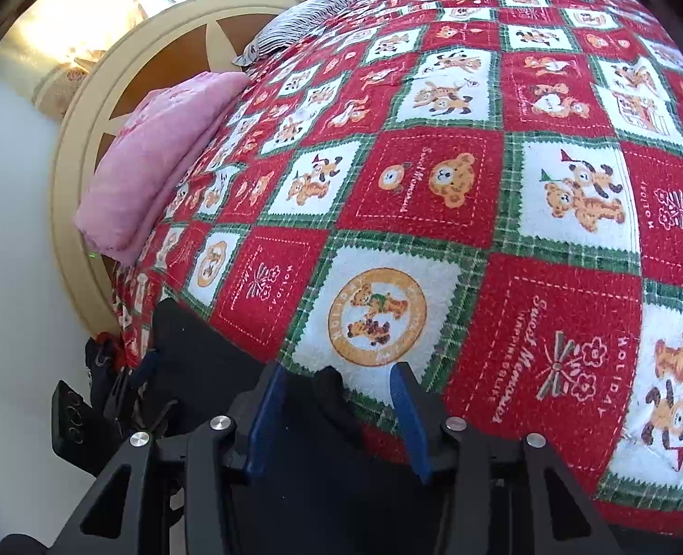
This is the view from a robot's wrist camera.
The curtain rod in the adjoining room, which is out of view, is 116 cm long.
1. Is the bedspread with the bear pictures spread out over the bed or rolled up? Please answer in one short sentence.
The bedspread is spread out over the bed.
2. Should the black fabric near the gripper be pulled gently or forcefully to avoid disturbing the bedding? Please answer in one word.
Gently
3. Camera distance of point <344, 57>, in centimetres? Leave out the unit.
32.9
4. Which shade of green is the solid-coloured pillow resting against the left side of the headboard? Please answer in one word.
Pink
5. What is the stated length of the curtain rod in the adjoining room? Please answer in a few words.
116 cm
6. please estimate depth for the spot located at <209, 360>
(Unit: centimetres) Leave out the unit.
16.5
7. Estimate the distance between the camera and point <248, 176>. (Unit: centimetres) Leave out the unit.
29.6
